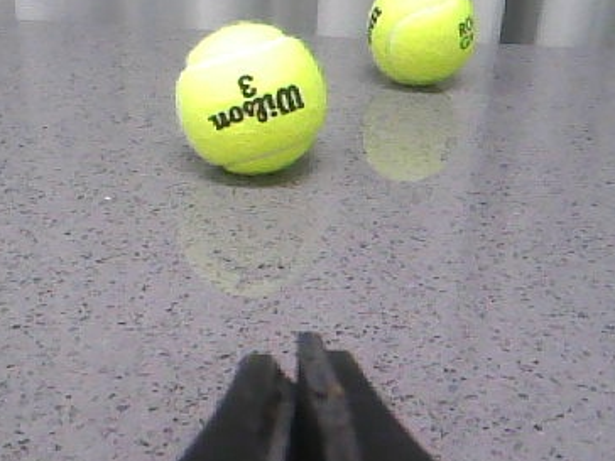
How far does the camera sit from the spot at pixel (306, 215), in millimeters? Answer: About 361 millimeters.
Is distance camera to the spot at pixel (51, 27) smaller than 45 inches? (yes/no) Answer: Yes.
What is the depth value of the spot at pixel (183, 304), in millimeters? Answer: About 290 millimeters.
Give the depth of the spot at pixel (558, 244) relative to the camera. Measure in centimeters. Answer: About 34.4 centimeters.
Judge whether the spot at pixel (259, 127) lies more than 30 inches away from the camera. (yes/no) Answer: No.
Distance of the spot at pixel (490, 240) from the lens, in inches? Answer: About 13.5 inches.
